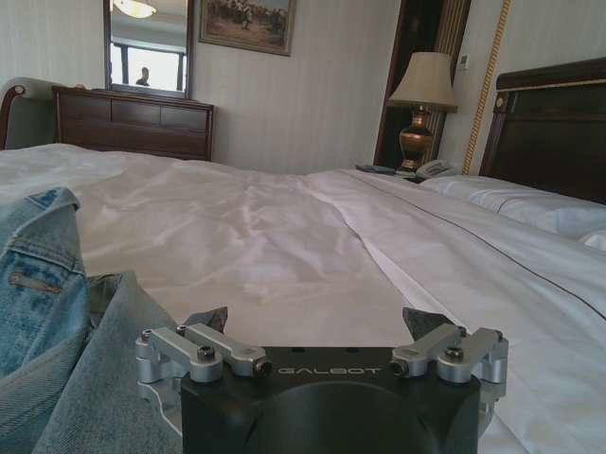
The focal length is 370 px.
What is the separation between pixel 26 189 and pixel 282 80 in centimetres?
291.9

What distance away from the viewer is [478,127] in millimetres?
2112

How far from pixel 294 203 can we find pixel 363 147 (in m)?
2.83

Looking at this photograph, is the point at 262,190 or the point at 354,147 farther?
the point at 354,147

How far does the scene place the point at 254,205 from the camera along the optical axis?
97.4 centimetres

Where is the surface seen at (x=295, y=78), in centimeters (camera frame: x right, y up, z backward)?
(-3.0, 139.8, -339.8)

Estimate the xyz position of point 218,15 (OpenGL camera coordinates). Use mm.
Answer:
(-692, 1836, -3144)

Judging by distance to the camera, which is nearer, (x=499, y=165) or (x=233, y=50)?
(x=499, y=165)

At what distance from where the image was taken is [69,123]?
9.174 feet

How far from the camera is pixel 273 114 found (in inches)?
136.37

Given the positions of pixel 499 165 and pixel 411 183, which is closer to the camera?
pixel 411 183

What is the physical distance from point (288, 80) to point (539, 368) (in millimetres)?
3419

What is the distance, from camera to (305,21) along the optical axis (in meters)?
3.27

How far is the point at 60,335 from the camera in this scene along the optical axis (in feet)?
0.87

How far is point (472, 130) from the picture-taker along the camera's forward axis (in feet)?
7.09

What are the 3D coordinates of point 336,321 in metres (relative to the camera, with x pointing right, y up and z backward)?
(0.044, -0.108, -0.438)

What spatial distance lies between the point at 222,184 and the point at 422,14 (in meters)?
2.98

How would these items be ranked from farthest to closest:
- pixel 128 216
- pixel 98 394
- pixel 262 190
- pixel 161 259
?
pixel 262 190
pixel 128 216
pixel 161 259
pixel 98 394

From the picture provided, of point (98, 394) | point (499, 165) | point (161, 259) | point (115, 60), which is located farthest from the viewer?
point (115, 60)

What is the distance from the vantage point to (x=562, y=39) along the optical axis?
5.245 ft

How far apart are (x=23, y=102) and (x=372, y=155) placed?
9.534ft

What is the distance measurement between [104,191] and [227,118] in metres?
2.71

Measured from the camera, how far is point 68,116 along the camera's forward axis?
2.78 meters
